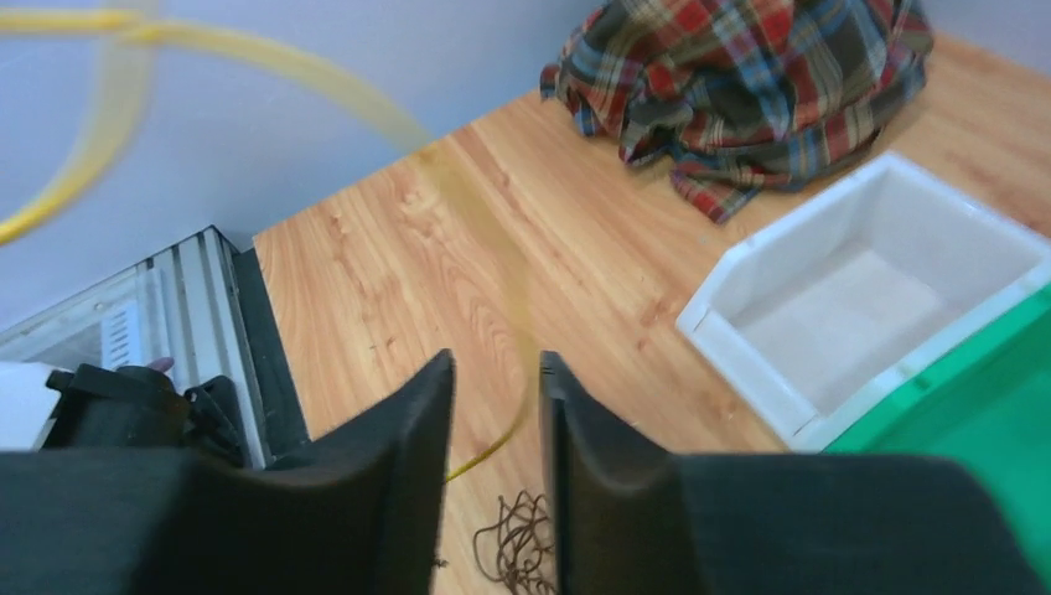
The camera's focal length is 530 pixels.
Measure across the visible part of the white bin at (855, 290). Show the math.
Actual size ≈ 18.5 cm
Opposite edges: (730, 382), (976, 202)
Size in the image = √((976 − 730)² + (382 − 202)²) = 305 px
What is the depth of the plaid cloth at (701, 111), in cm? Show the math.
Actual size ≈ 27.4 cm
Opposite edges: (571, 111), (896, 111)
Size in the image = 896 − 571 = 325 px
Depth = focal length × actual size ÷ size in the image = 530 × 27.4 ÷ 325 = 44.7 cm
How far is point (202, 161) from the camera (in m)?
0.539
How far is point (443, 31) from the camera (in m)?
0.560
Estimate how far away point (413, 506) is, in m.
0.084
